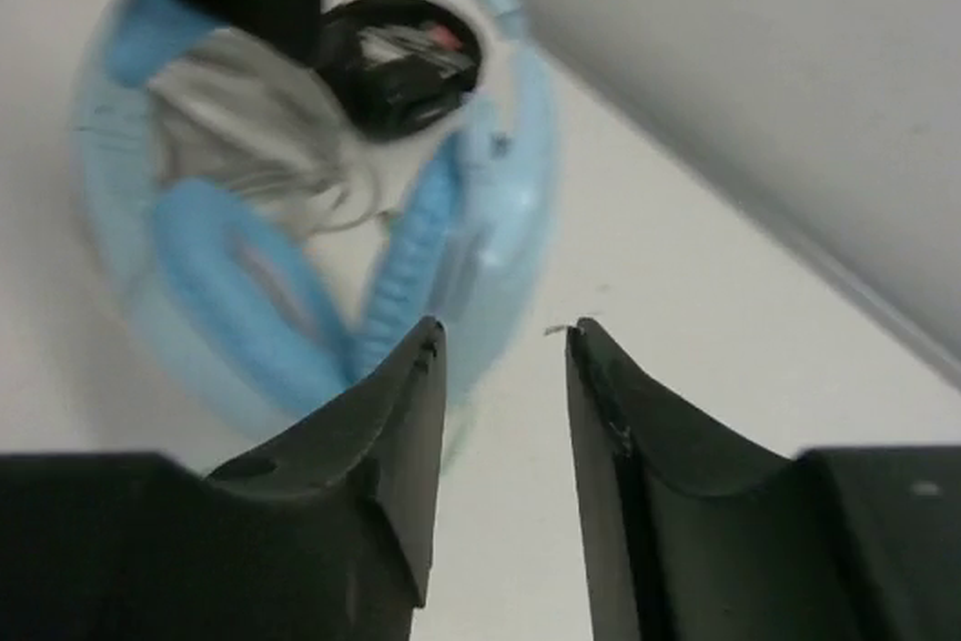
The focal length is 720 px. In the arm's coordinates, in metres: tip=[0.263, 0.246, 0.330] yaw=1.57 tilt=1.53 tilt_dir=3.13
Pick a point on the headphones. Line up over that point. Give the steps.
Headphones: pixel (315, 239)
Spot straight below the gripper: (364, 635)
Error right in the image ≈ -0.069 m
Error up in the image ≈ 0.271 m
Image right, in the arm's axes = (cos(yaw), sin(yaw)) = (cos(1.57), sin(1.57)) = (0.001, 1.000)
Image up, in the arm's axes = (-sin(yaw), cos(yaw)) = (-1.000, 0.001)
Move = error right × image right + error up × image up = -0.069 × (0.001, 1.000) + 0.271 × (-1.000, 0.001) = (-0.271, -0.069) m
New position = tip + move = (0.263, 0.246) + (-0.271, -0.069) = (-0.008, 0.177) m
Distance to move = √((-0.271)² + (-0.069)²) = 0.280 m
Lined up already (within 0.02 m)? 0.280 ≥ 0.02, so no
